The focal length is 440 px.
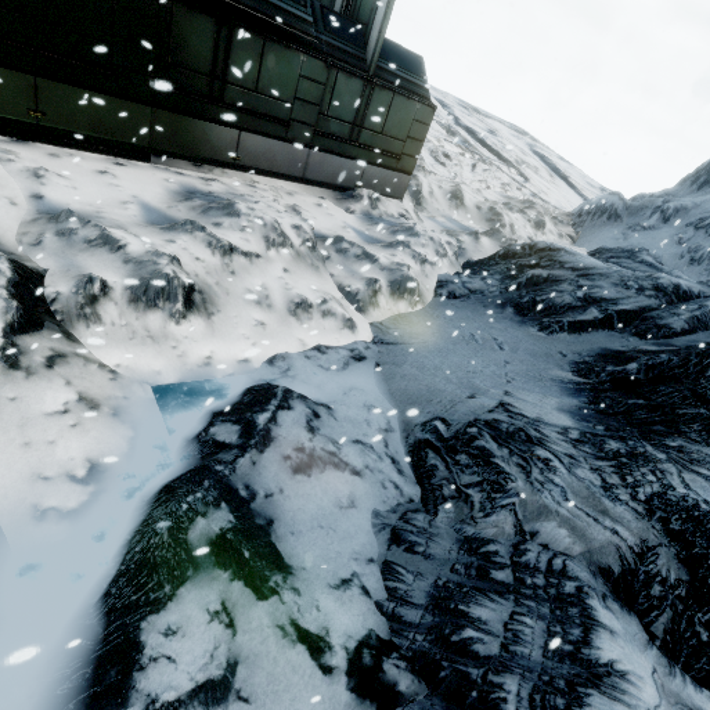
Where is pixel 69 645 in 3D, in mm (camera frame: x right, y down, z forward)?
(-2037, 2084, 3100)

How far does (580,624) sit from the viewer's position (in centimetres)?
316

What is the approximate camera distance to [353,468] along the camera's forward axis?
16.7ft

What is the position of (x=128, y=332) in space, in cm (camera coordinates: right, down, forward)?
(-283, -26, 565)

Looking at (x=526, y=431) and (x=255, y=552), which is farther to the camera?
(x=526, y=431)

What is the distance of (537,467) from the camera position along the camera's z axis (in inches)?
192

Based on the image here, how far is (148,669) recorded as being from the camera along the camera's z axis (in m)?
2.80

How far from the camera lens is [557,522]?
4146 millimetres

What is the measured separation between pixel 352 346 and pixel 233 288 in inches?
83.5

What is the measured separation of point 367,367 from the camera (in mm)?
7329

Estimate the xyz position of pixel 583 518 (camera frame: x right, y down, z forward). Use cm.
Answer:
(224, 160, 418)

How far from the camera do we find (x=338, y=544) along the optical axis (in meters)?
4.23

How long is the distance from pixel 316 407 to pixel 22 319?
10.8 ft

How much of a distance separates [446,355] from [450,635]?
201 inches

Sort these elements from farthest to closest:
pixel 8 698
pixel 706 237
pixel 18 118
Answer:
1. pixel 706 237
2. pixel 18 118
3. pixel 8 698

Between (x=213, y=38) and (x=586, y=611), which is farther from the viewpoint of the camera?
(x=213, y=38)

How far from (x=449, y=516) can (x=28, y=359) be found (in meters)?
4.62

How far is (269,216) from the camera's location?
26.5ft

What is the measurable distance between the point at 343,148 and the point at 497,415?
848cm

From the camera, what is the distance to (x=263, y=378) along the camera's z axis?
6.22 metres

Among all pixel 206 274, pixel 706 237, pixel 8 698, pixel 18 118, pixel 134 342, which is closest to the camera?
pixel 8 698

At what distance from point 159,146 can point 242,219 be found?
10.2 feet

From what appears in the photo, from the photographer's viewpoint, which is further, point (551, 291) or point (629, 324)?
point (551, 291)
